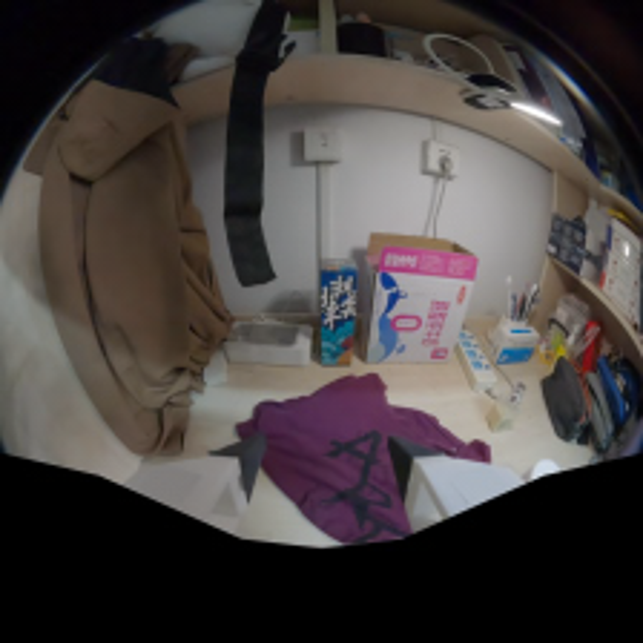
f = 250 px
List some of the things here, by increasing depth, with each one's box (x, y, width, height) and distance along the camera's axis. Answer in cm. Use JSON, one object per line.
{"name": "purple t-shirt", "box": [238, 373, 253, 170], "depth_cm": 37.6}
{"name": "white wall socket", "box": [422, 141, 37, 37], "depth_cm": 44.1}
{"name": "blue drink carton", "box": [322, 258, 37, 107], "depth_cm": 45.6}
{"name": "white wall socket", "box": [304, 129, 38, 35], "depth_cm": 45.9}
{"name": "pink cardboard box", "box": [362, 233, 117, 132], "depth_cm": 47.1}
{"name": "pen holder", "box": [488, 316, 52, 49], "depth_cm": 51.2}
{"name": "white cable", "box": [316, 161, 14, 152], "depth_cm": 53.4}
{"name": "white power strip", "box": [456, 330, 41, 63], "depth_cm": 54.1}

